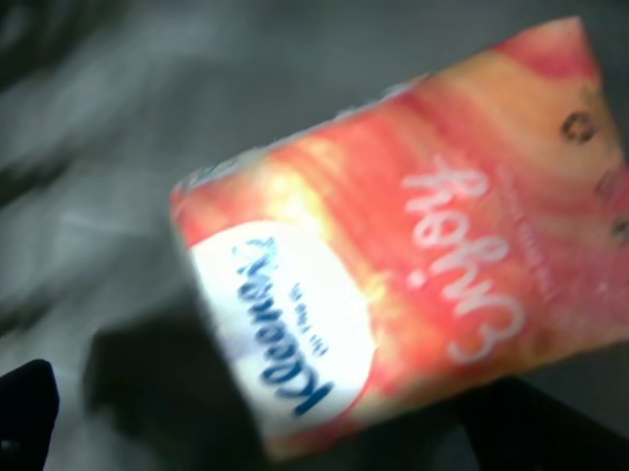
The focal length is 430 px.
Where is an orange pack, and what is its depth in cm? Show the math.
Position in the image: (429, 253)
Opposite edges: (210, 323), (627, 166)
Apparent span = √((627 − 210)² + (323 − 166)²) = 446 px
Physical span ≈ 7.0 cm
Depth = focal length × physical span / apparent span = 430 × 7.0 / 446 = 6.7 cm
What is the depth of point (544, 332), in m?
0.066
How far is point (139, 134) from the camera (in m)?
0.101
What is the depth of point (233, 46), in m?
0.098
